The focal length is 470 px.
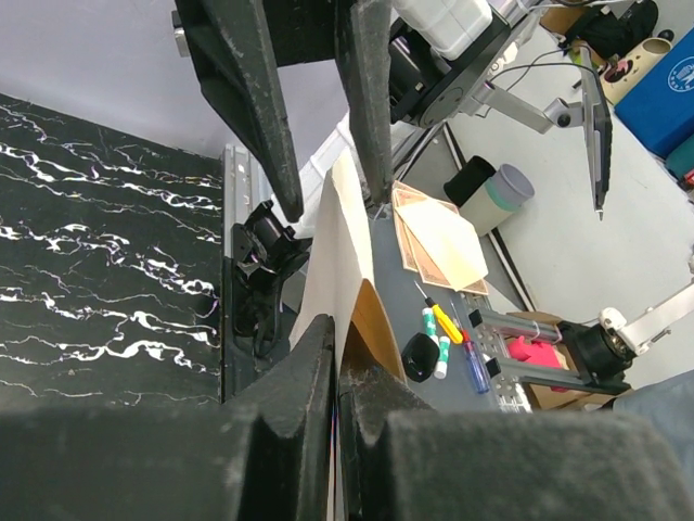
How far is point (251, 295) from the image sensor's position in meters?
0.668

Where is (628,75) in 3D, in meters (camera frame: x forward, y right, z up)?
(2.490, 1.493, 0.980)

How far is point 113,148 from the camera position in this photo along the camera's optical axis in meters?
0.712

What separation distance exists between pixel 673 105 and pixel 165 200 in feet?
7.990

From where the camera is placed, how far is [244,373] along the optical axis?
60.1 centimetres

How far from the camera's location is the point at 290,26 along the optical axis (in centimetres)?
18.1

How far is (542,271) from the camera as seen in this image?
2602mm

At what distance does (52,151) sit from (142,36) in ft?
0.680

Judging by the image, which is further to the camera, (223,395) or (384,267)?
(384,267)

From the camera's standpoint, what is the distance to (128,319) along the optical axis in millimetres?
561

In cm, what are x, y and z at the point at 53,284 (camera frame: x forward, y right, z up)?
(53.7, -34.2, -2.8)

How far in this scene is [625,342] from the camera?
0.996 meters

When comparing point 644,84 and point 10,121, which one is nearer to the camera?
point 10,121

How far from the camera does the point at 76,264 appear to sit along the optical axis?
56.7 cm

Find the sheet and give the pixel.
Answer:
[345,233]

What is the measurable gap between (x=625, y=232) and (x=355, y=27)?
2.519m

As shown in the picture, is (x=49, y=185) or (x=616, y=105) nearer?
(x=49, y=185)

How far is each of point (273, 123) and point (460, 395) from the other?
2.413ft
